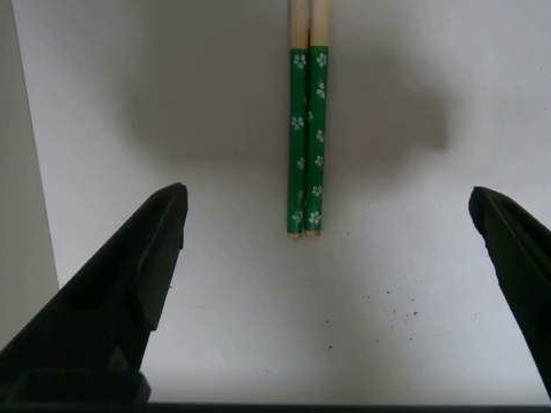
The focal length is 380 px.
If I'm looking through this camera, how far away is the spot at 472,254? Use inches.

About 6.5 in.

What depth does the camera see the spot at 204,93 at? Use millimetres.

151 mm or so.

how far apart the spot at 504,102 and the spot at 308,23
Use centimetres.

That's roughly 8.7 cm.

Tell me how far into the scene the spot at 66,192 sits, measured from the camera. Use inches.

Maybe 6.5 in.

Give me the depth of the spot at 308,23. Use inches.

Somewhere near 5.6 in.

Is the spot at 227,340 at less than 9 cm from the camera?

No

